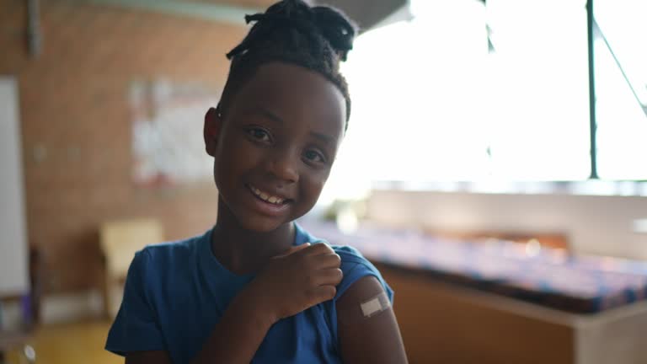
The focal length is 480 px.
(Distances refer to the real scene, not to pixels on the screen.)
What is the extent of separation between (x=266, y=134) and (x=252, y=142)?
2 centimetres

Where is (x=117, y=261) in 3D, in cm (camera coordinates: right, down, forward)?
(-147, 57, 345)

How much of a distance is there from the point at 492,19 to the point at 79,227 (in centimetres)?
378

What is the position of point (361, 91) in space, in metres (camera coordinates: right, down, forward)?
(0.06, -0.15, 0.79)

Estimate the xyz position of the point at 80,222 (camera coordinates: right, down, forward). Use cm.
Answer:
(-216, 36, 429)

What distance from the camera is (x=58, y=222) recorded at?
420 cm

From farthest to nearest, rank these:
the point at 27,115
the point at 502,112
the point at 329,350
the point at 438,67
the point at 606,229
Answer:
1. the point at 27,115
2. the point at 502,112
3. the point at 606,229
4. the point at 438,67
5. the point at 329,350

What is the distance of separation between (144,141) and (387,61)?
3.91m

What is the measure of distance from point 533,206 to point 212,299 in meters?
3.71

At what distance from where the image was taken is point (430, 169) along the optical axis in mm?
2818

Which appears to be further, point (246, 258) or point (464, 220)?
point (464, 220)

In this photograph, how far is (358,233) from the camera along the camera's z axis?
147 inches

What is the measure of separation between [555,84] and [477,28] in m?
0.64

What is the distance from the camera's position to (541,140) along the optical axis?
2.32 meters

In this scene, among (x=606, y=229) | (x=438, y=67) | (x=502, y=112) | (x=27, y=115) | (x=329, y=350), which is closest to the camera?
(x=329, y=350)

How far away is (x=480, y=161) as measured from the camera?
346 centimetres

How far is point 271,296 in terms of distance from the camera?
0.57 m

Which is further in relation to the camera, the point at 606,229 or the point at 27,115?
the point at 27,115

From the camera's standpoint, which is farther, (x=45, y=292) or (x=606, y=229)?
(x=45, y=292)

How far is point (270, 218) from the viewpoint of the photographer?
583 mm

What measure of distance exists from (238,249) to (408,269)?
6.73 feet

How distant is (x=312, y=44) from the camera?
0.62m

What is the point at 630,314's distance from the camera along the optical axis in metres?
1.90
